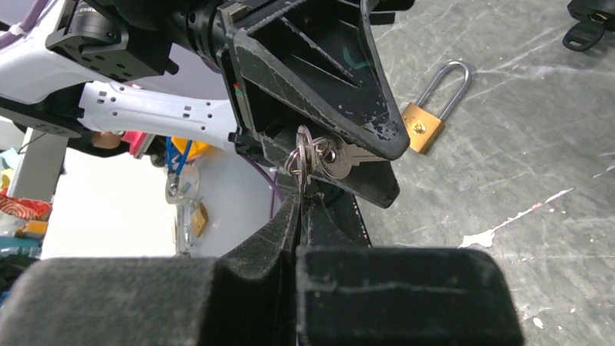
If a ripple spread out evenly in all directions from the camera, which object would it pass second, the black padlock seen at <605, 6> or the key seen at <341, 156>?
the black padlock
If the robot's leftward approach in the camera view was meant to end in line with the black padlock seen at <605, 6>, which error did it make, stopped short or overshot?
overshot
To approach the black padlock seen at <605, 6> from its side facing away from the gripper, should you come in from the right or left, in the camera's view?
right
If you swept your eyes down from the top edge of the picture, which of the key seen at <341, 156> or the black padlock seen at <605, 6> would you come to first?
the black padlock
